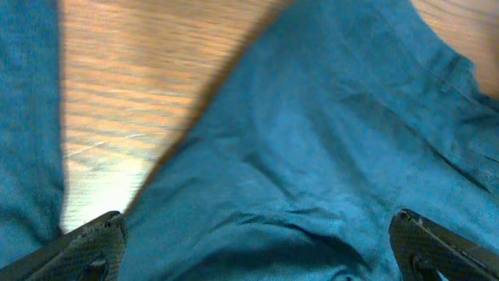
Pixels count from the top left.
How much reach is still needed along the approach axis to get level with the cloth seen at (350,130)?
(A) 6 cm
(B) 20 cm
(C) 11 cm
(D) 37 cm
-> (B)
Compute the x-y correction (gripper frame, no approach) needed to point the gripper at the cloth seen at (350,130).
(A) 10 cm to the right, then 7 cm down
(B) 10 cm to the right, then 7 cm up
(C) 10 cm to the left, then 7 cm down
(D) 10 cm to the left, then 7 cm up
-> (A)
